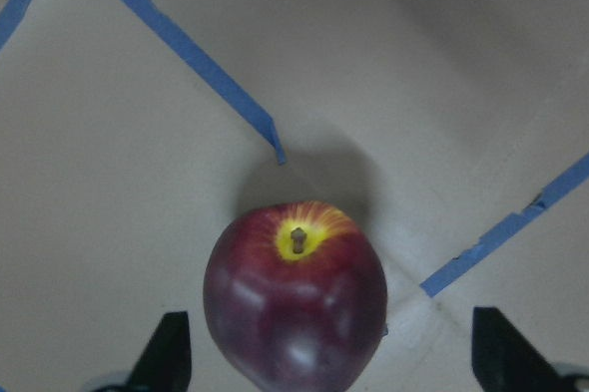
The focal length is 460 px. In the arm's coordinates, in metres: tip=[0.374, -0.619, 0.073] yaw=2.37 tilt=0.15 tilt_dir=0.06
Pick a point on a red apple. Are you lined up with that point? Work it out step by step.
Red apple: at (294, 289)
Spot straight below the gripper: (328, 310)
Offset right in the image ≈ -0.013 m
Offset up in the image ≈ 0.006 m
Image right, in the arm's axes = (cos(yaw), sin(yaw)) = (cos(2.37), sin(2.37)) = (-0.717, 0.697)
Image up, in the arm's axes = (-sin(yaw), cos(yaw)) = (-0.697, -0.717)
Move = offset right · image right + offset up · image up = -0.013 · (-0.717, 0.697) + 0.006 · (-0.697, -0.717) = (0.005, -0.013) m
Target = tip + move = (0.374, -0.619) + (0.005, -0.013) = (0.379, -0.632) m
Distance to move = √(0.005² + (-0.013)²) = 0.014 m
Lined up (within 0.02 m)? 0.014 < 0.02, so yes
